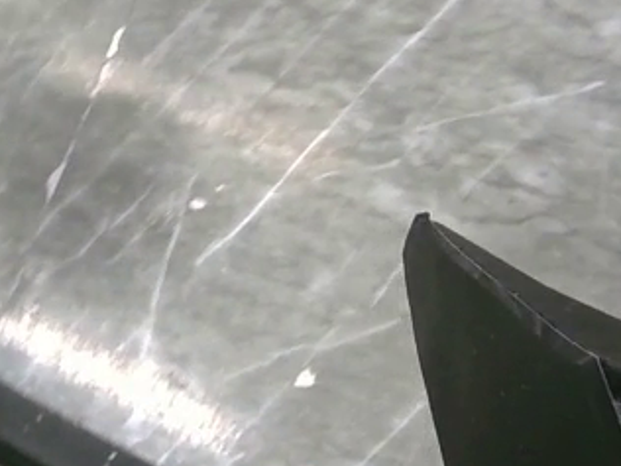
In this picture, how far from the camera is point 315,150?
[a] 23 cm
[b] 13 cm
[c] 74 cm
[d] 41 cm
[d]
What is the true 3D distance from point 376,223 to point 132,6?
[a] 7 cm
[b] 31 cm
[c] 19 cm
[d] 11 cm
[c]
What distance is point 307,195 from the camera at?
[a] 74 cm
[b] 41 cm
[b]
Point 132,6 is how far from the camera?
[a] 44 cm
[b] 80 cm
[a]
